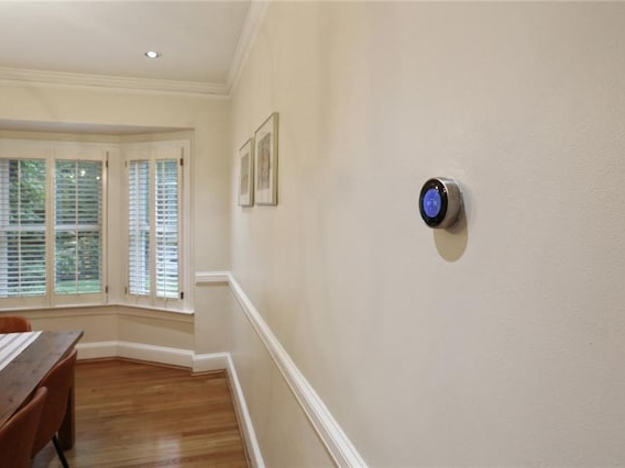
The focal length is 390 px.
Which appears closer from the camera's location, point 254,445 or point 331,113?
point 331,113

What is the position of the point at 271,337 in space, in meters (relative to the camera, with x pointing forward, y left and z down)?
(1.78, 0.19, 0.48)

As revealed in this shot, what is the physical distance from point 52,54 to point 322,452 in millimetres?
3217

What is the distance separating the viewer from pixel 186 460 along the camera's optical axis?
7.80 feet

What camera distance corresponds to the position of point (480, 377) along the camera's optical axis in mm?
552

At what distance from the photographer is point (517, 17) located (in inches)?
19.3

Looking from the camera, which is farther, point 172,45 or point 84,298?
point 84,298

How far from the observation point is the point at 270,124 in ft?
5.81

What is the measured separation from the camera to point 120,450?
96.2 inches

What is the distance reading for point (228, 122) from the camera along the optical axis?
3.60m

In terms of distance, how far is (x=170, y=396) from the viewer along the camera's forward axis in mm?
3177

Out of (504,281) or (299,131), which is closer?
(504,281)

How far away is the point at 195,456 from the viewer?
95.5 inches

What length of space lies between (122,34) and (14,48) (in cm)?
89

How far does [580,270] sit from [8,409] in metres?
1.92

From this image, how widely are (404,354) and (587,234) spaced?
1.34 ft

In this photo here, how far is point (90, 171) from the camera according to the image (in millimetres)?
3791

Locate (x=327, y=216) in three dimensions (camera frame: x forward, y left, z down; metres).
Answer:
(1.12, -0.04, -0.05)

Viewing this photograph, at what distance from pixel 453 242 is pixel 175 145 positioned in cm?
354

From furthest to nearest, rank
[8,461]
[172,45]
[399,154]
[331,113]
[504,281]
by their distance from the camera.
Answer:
[172,45] → [8,461] → [331,113] → [399,154] → [504,281]

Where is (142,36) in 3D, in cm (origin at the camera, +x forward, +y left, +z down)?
(253, 112, -130)

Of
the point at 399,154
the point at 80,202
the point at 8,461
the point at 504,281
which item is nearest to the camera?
the point at 504,281

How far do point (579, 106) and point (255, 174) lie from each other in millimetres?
1883
